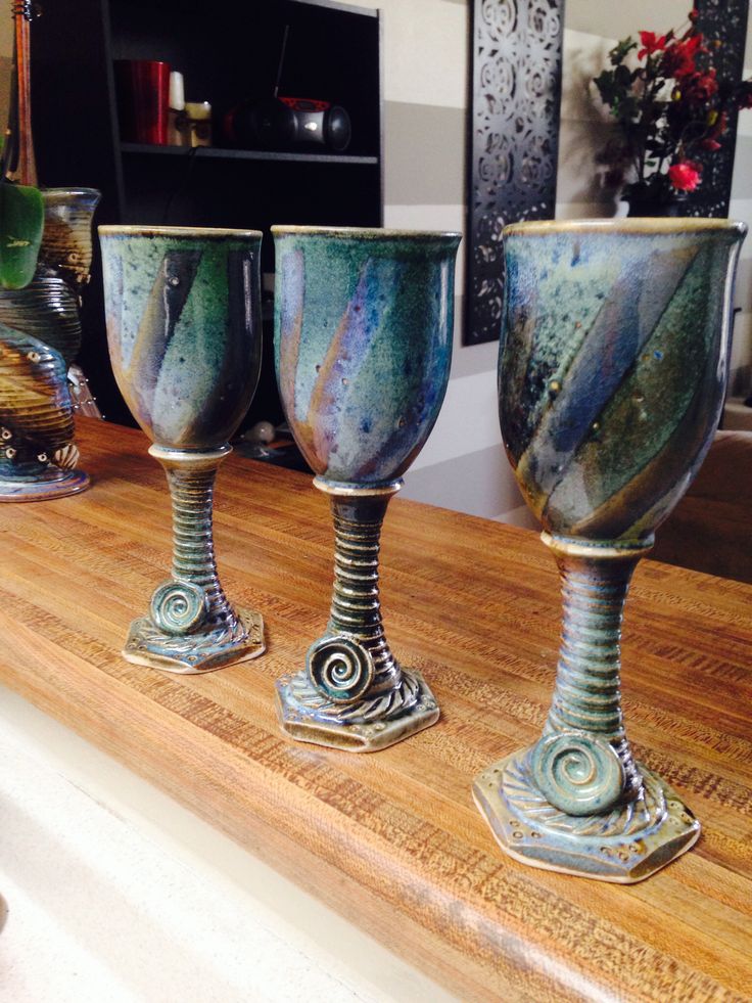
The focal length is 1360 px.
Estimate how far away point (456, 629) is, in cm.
59.8
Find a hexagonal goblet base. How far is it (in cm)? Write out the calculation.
Location: (583, 834)
Endpoints: (475, 802), (692, 845)
Size in pixels = sqrt((692 - 475)^2 + (845 - 802)^2) = 221 px
Physical size: about 7.0 cm
Distance = focal length * physical size / size in pixels = 1360 * 7.0 / 221 = 43.1 cm
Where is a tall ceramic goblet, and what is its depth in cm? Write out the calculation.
Location: (606, 505)
Endpoints: (575, 873), (631, 219)
Size in pixels = sqrt((631 - 575)^2 + (873 - 219)^2) = 656 px
Physical size: about 19.6 cm
Distance = focal length * physical size / size in pixels = 1360 * 19.6 / 656 = 40.6 cm
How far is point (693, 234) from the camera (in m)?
0.379
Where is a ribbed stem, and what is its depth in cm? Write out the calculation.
Location: (593, 648)
Endpoints: (593, 548), (625, 795)
Size in pixels = sqrt((625 - 593)^2 + (795 - 548)^2) = 249 px
Physical size: about 8.0 cm
Distance = focal length * physical size / size in pixels = 1360 * 8.0 / 249 = 43.7 cm
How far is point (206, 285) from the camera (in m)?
0.509
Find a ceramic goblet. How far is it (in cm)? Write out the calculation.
Location: (362, 448)
Endpoints: (354, 750), (366, 231)
Size in pixels = sqrt((366 - 354)^2 + (750 - 231)^2) = 519 px
Physical size: about 17.8 cm
Distance = focal length * physical size / size in pixels = 1360 * 17.8 / 519 = 46.6 cm
